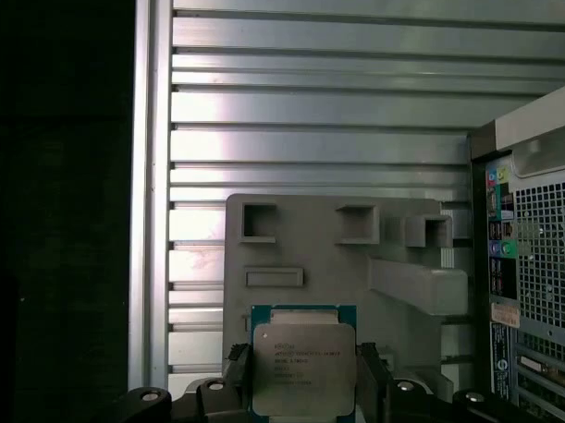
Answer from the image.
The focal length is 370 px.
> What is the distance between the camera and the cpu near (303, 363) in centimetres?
15.0cm
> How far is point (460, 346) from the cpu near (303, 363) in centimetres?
29.3cm
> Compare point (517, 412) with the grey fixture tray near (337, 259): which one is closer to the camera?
point (517, 412)
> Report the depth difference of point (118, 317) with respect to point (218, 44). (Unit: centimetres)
76.5cm
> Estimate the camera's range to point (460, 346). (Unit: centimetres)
37.3cm
